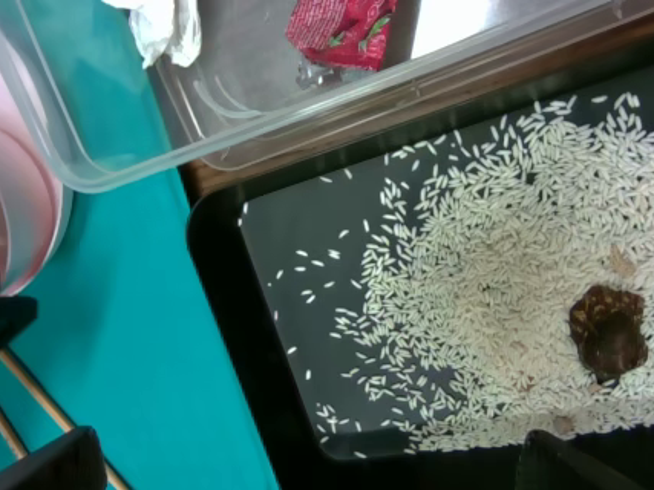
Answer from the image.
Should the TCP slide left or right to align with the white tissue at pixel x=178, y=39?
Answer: left
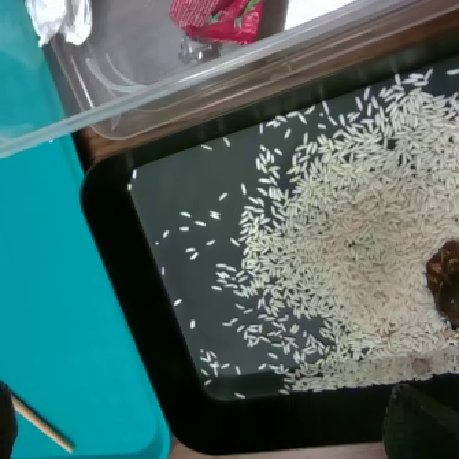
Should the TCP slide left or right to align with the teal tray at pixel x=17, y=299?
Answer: left
